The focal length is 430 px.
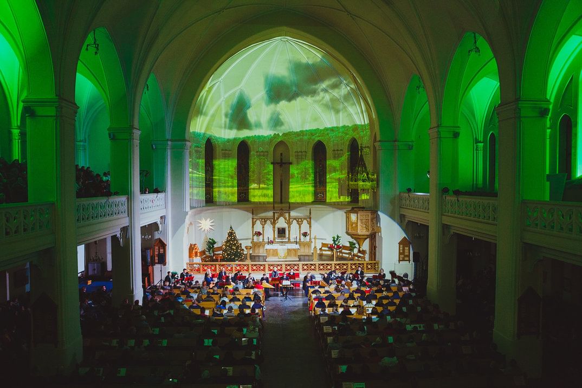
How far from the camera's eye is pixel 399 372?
10.2 m

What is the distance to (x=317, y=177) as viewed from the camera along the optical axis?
30.5 m

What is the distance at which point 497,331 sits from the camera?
12.6 meters

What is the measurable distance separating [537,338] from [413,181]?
1280 centimetres

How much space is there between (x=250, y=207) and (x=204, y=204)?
3432mm

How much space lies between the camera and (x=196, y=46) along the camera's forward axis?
21.2 meters

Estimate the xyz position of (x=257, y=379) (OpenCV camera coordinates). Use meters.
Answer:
(-0.83, 4.56, 10.50)

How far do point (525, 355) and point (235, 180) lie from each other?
70.2 feet

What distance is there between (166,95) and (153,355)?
14308mm

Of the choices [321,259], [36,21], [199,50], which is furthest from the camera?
[321,259]

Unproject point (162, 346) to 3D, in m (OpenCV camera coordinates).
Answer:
(-3.54, 4.21, 11.80)

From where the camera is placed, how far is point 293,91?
93.4 feet

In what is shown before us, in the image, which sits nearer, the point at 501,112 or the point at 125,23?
the point at 501,112

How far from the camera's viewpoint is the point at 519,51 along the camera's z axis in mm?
11555

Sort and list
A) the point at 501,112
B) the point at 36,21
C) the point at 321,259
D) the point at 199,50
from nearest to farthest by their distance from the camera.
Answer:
the point at 36,21 < the point at 501,112 < the point at 199,50 < the point at 321,259

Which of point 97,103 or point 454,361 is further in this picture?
point 97,103

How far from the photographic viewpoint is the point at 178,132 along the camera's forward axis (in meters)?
22.5

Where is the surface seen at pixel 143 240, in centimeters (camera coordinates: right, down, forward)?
(-775, 247, 2252)

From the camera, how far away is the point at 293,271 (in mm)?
23969

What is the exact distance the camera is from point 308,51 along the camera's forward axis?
25500 millimetres

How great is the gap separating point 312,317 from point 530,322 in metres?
7.82

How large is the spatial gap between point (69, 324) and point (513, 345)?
12.1 m

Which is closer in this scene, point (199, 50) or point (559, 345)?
point (559, 345)
